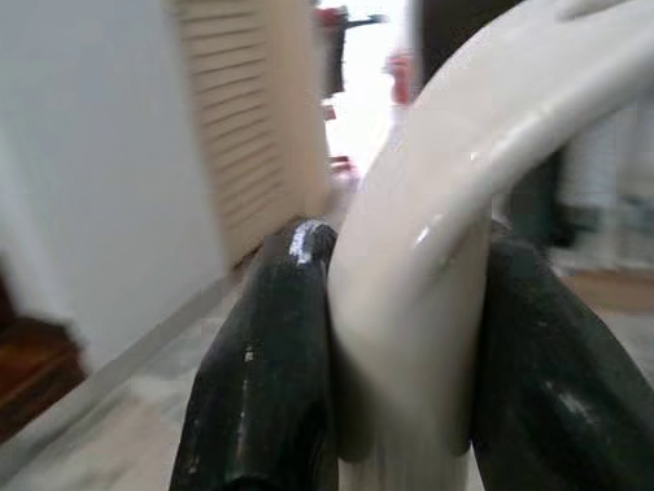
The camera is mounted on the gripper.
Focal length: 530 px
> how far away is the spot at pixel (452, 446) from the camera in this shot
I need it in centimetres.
Approximately 7.3 cm
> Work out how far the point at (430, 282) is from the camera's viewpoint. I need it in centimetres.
Approximately 5.8 cm
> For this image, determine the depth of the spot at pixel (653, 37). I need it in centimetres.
Approximately 7.4 cm
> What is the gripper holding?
a glossy, curved white object
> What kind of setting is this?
indoors, in a home-like space
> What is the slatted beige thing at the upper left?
a louvered door or shutter
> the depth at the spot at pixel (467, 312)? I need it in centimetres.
Approximately 6.2 cm
